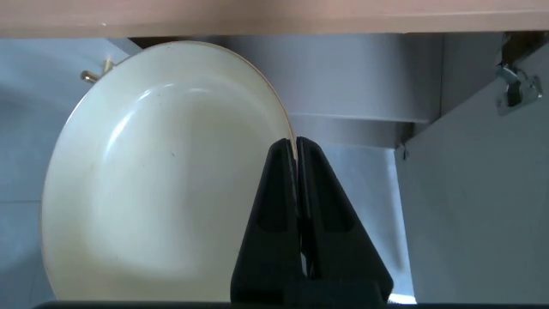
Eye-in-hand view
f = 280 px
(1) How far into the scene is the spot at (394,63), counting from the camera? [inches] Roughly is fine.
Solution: about 19 in
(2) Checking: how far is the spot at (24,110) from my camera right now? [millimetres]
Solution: about 583 mm
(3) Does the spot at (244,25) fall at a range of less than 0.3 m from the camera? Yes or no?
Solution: yes
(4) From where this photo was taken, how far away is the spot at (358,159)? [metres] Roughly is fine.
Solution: about 0.91 m
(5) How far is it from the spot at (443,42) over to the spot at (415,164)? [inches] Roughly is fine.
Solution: about 10 in
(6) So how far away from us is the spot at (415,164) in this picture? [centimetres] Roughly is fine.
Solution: about 59 cm
